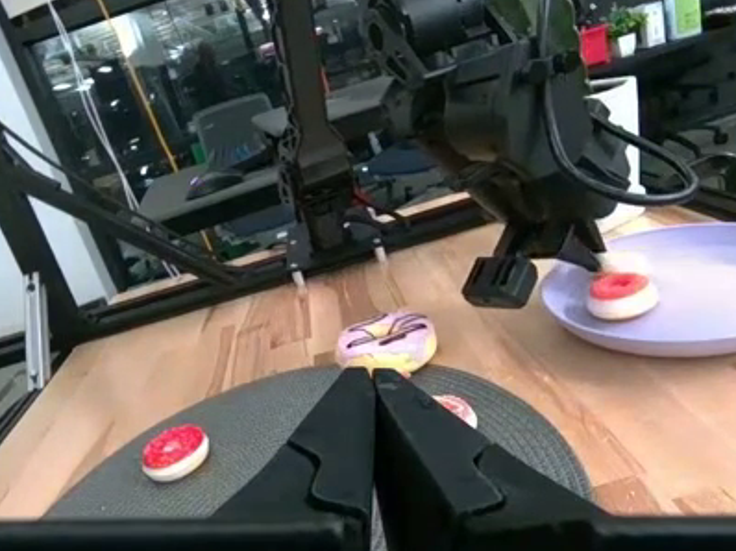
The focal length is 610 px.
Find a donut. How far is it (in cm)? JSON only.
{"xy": [389, 342], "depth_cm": 47.2}
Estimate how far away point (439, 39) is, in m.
0.381
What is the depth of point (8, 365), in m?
0.792
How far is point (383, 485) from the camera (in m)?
0.090
